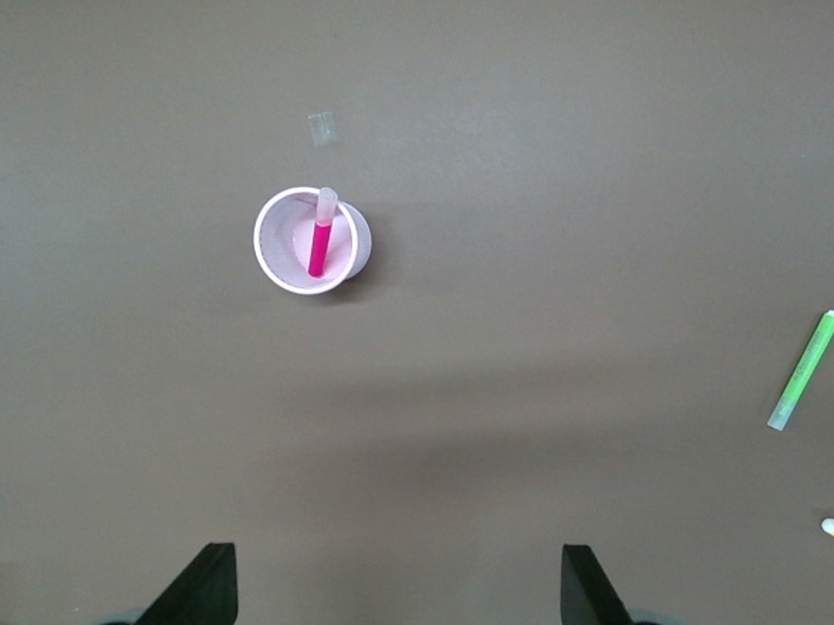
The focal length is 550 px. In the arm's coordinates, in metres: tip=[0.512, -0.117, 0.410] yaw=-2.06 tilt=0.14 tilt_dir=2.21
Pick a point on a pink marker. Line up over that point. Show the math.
Pink marker: pixel (320, 250)
Spot straight below the gripper: (449, 323)
Error right in the picture: about -0.117 m
Error up in the picture: about 0.078 m
Picture right, in the arm's axes = (cos(yaw), sin(yaw)) = (cos(-2.06), sin(-2.06)) = (-0.470, -0.883)
Picture up, in the arm's axes = (-sin(yaw), cos(yaw)) = (0.883, -0.470)
Move = error right * picture right + error up * picture up = -0.117 * (-0.470, -0.883) + 0.078 * (0.883, -0.470) = (0.124, 0.067) m
Goal = tip + move = (0.512, -0.117) + (0.124, 0.067) = (0.636, -0.050) m
Length of the move = sqrt(0.124^2 + 0.067^2) = 0.141 m
Already lined up (within 0.02 m)? 0.141 >= 0.02, so no
